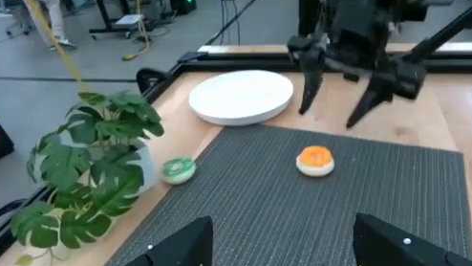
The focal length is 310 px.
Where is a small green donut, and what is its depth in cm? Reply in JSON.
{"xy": [178, 169], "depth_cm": 42.8}
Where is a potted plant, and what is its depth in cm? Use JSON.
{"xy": [87, 166], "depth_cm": 33.0}
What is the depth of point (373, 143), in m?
0.46
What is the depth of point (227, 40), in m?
3.50
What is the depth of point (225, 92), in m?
0.62
